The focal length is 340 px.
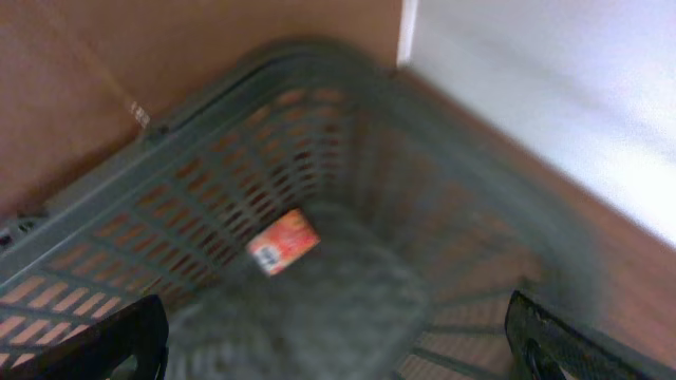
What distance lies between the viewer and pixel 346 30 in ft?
1.543

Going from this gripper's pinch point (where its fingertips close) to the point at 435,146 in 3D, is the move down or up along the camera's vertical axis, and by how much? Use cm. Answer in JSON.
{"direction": "up", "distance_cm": 6.6}

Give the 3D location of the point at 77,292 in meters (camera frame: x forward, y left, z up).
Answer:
(0.288, 0.223, -0.087)

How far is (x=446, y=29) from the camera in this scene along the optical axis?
526 millimetres

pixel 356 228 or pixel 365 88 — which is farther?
pixel 356 228

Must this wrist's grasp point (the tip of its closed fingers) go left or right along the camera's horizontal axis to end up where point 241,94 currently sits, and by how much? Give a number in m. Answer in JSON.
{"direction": "left", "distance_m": 0.077}

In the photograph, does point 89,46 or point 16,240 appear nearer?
point 16,240

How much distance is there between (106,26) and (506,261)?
1.147 ft

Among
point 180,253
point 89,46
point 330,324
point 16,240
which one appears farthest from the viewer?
point 330,324

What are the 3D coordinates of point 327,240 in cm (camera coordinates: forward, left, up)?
(46.9, 1.7, -6.7)

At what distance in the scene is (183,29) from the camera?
298mm

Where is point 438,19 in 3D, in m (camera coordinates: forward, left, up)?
(0.524, -0.152, 0.264)

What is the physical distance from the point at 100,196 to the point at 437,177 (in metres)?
0.248

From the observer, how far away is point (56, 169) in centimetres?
29.2

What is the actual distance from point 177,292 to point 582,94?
0.563 m

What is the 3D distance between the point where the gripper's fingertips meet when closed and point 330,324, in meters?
0.355

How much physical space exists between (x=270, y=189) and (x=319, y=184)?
76 mm

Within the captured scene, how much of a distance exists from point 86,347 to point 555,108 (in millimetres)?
563

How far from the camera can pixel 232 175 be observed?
1.107ft

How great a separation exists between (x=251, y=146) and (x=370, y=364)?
0.289 metres

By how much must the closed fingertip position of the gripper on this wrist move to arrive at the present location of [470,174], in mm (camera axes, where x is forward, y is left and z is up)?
(143, -92, 45)

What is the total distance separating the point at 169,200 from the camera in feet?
0.964

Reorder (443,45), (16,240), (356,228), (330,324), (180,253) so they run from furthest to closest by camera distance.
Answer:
(443,45)
(356,228)
(330,324)
(180,253)
(16,240)

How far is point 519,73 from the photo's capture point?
486 millimetres

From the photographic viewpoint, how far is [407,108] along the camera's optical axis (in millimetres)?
251

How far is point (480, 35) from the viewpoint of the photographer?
19.30 inches

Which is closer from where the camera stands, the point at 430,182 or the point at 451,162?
the point at 451,162
